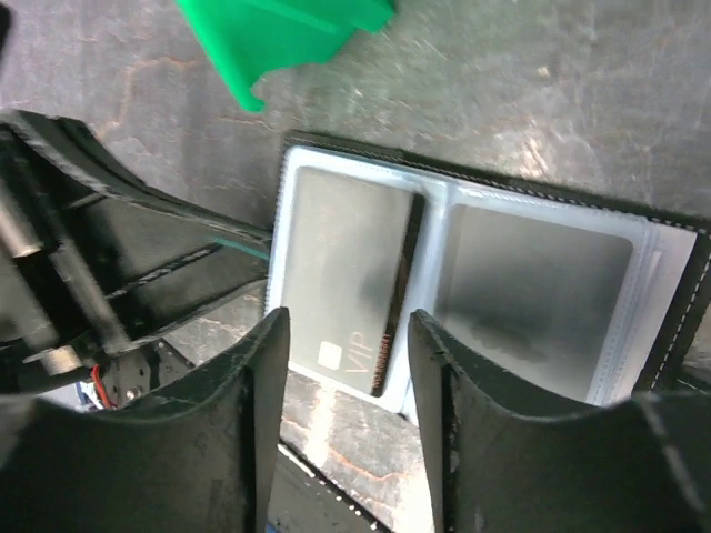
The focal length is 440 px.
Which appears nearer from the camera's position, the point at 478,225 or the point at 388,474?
the point at 478,225

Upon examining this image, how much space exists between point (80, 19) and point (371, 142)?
0.908ft

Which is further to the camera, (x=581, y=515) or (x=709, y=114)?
(x=709, y=114)

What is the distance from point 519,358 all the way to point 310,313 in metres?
0.084

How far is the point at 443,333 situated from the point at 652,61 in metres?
0.092

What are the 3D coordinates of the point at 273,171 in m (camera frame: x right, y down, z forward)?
(-0.039, -0.047, 0.210)

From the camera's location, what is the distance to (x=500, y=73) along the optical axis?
0.139 meters

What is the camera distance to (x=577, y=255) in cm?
13.4

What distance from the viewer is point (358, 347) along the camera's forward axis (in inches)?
7.03

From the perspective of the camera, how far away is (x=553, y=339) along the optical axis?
5.55 inches

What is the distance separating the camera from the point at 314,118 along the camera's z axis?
0.190m

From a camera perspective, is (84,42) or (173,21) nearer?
(173,21)

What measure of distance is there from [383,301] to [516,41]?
0.099 meters

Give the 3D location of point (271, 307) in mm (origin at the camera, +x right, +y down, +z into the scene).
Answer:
(-37, 18, 196)

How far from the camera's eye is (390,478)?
196 mm

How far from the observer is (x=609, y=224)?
127 mm

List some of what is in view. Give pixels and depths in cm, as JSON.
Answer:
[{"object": "grey card marked VIP", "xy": [344, 278], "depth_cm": 17.5}]

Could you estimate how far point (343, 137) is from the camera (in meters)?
0.181
